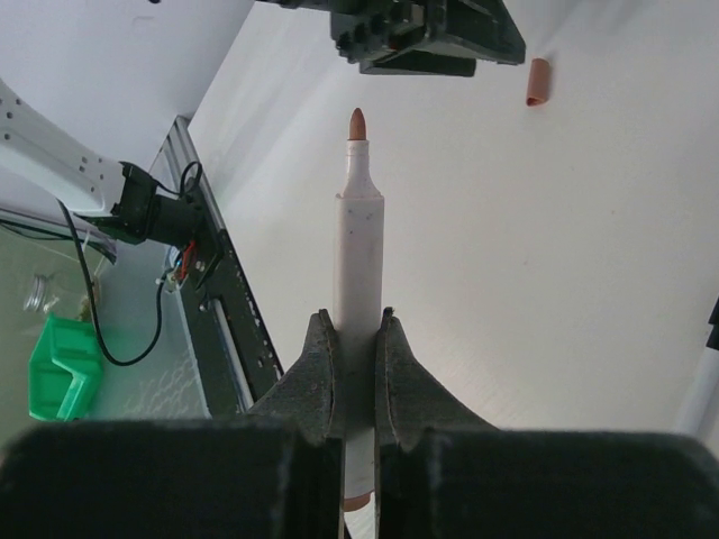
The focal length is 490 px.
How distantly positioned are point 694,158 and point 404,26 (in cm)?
16.5

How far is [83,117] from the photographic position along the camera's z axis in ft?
2.707

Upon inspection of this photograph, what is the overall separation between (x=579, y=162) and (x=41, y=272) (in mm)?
999

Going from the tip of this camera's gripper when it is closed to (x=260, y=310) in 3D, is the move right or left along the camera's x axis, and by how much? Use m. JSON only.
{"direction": "left", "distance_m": 0.107}

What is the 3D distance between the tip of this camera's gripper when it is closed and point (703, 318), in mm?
183

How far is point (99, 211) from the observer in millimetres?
559

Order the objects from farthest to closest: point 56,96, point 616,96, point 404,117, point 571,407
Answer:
point 56,96, point 404,117, point 616,96, point 571,407

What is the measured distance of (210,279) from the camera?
0.620 metres

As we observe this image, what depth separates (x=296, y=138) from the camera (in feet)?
1.818

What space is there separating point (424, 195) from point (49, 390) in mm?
817

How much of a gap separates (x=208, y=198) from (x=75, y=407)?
0.441m

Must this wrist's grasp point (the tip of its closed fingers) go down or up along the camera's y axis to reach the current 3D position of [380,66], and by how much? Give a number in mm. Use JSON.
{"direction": "up", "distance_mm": 140}

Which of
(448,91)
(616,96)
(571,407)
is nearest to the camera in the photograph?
(571,407)

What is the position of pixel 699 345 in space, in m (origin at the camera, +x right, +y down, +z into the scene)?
(0.163, 0.036, 0.227)

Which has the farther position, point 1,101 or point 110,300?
point 110,300

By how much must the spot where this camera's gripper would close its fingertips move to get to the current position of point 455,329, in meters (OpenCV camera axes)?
(0.065, 0.024, 0.183)

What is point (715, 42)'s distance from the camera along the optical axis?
0.835ft

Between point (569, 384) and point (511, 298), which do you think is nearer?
point (569, 384)

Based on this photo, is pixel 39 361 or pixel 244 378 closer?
pixel 244 378

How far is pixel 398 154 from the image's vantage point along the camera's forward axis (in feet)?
1.376

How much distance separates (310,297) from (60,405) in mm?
642

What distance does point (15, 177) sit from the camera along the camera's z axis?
2.708ft

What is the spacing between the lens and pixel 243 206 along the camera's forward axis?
2.002 ft

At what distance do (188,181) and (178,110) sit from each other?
0.215 metres

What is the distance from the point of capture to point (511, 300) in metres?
0.306

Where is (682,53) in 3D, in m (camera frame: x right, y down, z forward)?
(0.181, -0.121, 0.265)

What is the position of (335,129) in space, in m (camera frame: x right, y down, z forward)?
(-0.025, -0.144, 0.499)
